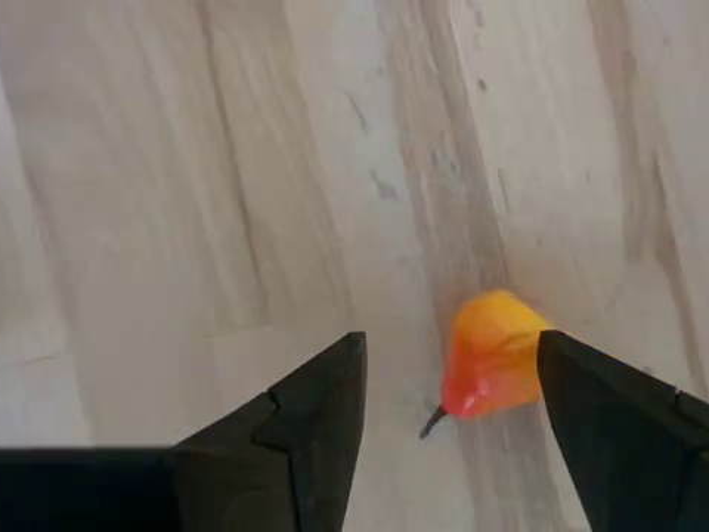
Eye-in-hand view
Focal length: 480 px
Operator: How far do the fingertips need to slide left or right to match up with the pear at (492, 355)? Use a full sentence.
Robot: The TCP must translate sideways to align with the pear at (492, 355), by 11 millimetres to the right.
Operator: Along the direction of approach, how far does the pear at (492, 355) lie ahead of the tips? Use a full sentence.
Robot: Along the gripper's pointing direction, the pear at (492, 355) lies ahead of the fingertips by 8 millimetres.
